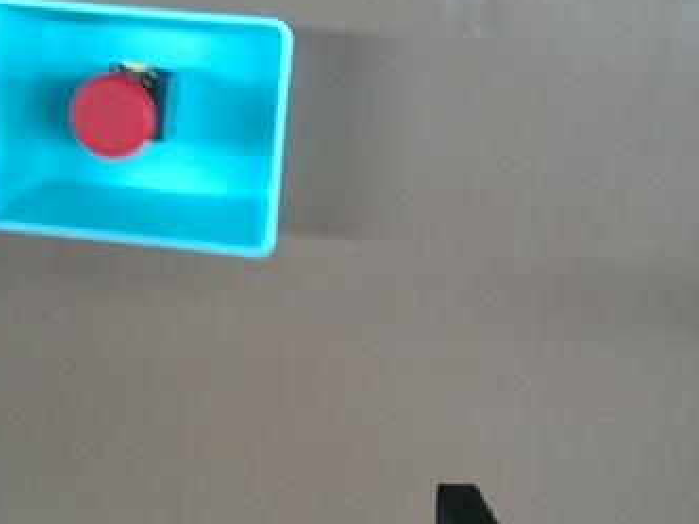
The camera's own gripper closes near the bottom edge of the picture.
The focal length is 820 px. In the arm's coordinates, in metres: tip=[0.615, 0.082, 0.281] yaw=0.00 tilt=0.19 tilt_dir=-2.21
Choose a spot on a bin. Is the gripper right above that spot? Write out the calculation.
Bin: at (129, 226)
Going straight down, the gripper lands at: (290, 189)
Error right in the image ≈ -0.074 m
Error up in the image ≈ -0.006 m
Image right, in the arm's axes = (cos(yaw), sin(yaw)) = (cos(0.00), sin(0.00)) = (1.000, 0.000)
Image up, in the arm's axes = (-sin(yaw), cos(yaw)) = (0.000, 1.000)
Move = error right * image right + error up * image up = -0.074 * (1.000, 0.000) + (-0.006) * (0.000, 1.000) = (-0.074, -0.006) m
New position = tip + move = (0.615, 0.082) + (-0.074, -0.006) = (0.541, 0.076) m
Length of the move = sqrt((-0.074)^2 + (-0.006)^2) = 0.074 m
Lined up (within 0.02 m)? 0.074 >= 0.02, so no
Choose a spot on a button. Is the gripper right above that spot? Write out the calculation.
Button: at (112, 114)
Going straight down, the gripper lands at: (290, 189)
Error right in the image ≈ -0.073 m
Error up in the image ≈ 0.052 m
Image right, in the arm's axes = (cos(yaw), sin(yaw)) = (cos(0.00), sin(0.00)) = (1.000, 0.000)
Image up, in the arm's axes = (-sin(yaw), cos(yaw)) = (0.000, 1.000)
Move = error right * image right + error up * image up = -0.073 * (1.000, 0.000) + 0.052 * (0.000, 1.000) = (-0.073, 0.052) m
New position = tip + move = (0.615, 0.082) + (-0.073, 0.052) = (0.542, 0.134) m
Length of the move = sqrt((-0.073)^2 + 0.052^2) = 0.090 m
Lined up (within 0.02 m)? 0.090 >= 0.02, so no
